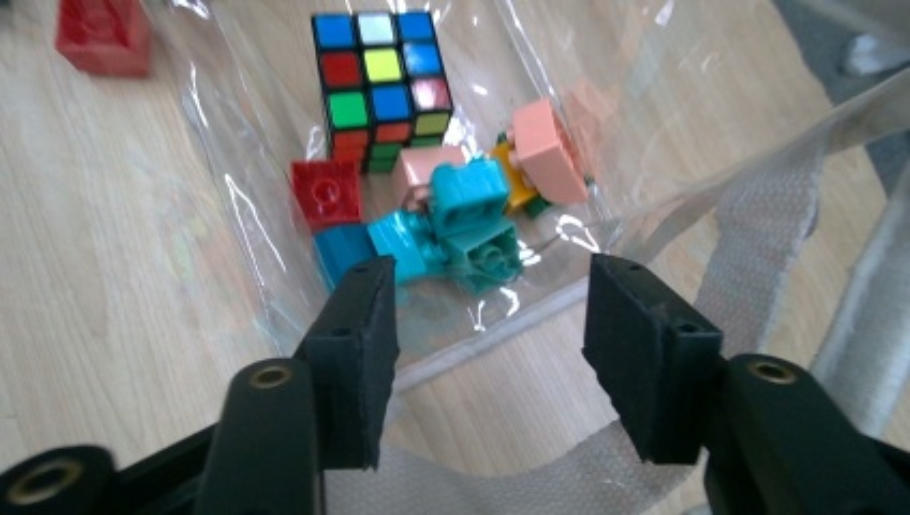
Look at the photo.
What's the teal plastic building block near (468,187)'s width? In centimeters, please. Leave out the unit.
3.7
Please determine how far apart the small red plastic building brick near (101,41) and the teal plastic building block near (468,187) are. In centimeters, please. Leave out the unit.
18.8
